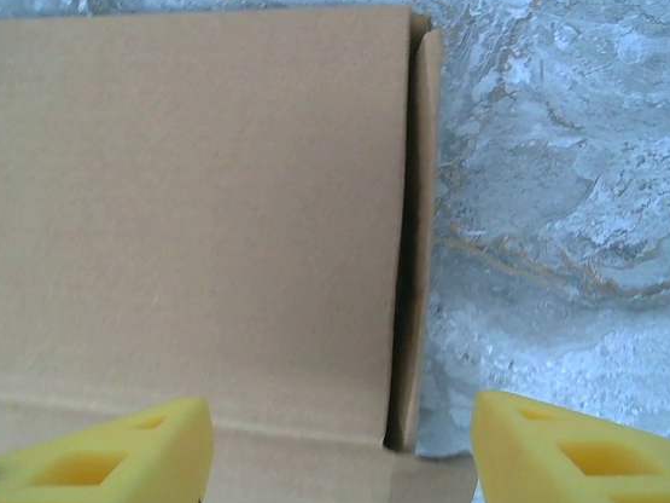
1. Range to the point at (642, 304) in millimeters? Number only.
195
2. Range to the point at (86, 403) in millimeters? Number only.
165
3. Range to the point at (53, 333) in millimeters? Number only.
171
